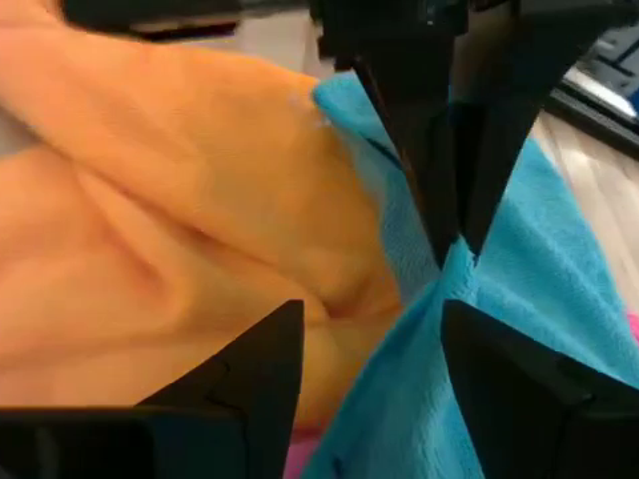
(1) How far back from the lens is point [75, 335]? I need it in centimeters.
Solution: In camera coordinates, point [75, 335] has a depth of 13.4 cm.
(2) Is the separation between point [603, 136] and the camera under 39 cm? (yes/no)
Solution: no
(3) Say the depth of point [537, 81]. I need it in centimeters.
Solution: Point [537, 81] has a depth from the camera of 11.1 cm.
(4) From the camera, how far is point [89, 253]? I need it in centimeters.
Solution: In this image, the depth of point [89, 253] is roughly 16.1 cm.
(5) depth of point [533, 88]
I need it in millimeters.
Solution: The distance between the lens and point [533, 88] is 113 mm.
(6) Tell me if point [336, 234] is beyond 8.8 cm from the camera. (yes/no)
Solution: yes
